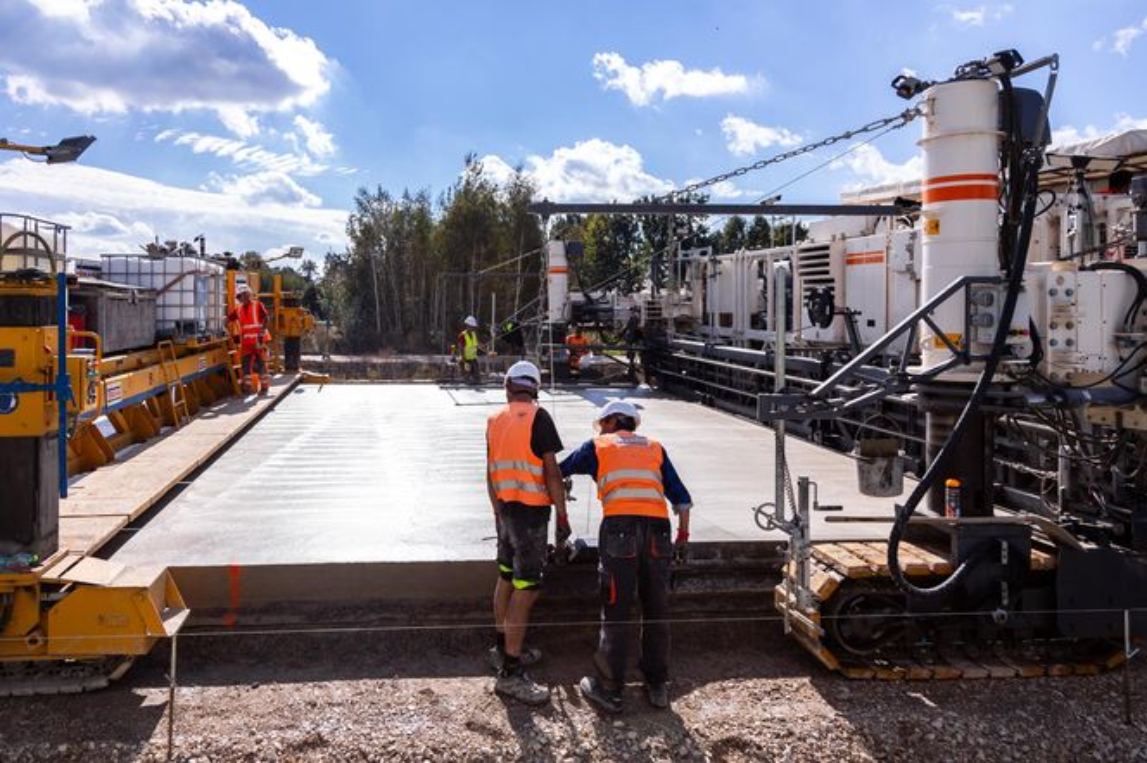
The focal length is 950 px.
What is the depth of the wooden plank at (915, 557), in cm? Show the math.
Opposite edges: (899, 557), (932, 570)
Physical span ≈ 22.1 cm
Span in the image = √((932 - 899)² + (570 - 557)²) = 35 px
Distance from the camera = focal length · physical span / span in the image = 950 · 22.1 / 35 = 599.9 cm
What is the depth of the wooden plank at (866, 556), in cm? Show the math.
Opposite edges: (840, 544), (884, 545)
Physical span ≈ 27.7 cm
Span in the image = √((884 - 840)² + (545 - 544)²) = 44 px
Distance from the camera = focal length · physical span / span in the image = 950 · 27.7 / 44 = 598.1 cm
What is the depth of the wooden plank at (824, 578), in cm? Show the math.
Opposite edges: (822, 563), (822, 601)
Physical span ≈ 22.5 cm
Span in the image = 601 - 563 = 38 px
Distance from the camera = focal length · physical span / span in the image = 950 · 22.5 / 38 = 562.5 cm
